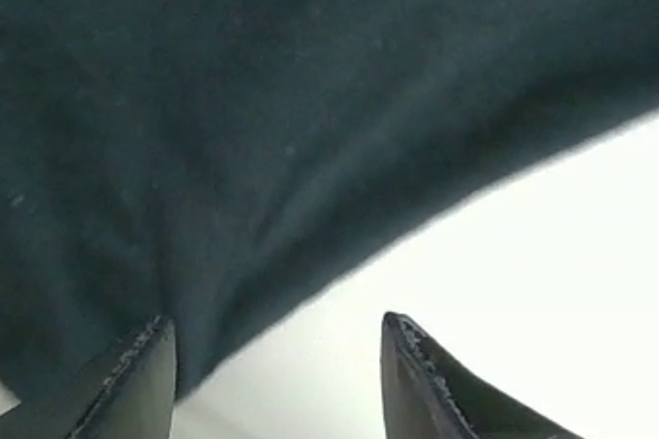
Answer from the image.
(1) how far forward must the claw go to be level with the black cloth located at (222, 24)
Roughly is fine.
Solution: The black cloth located at (222, 24): 0.06 meters.
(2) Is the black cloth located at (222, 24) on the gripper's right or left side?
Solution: Going by the photo, left.
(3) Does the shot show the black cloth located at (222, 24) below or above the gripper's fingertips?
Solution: In the shot, the black cloth located at (222, 24) is above the gripper's fingertips.
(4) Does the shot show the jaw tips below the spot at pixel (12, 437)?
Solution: No.
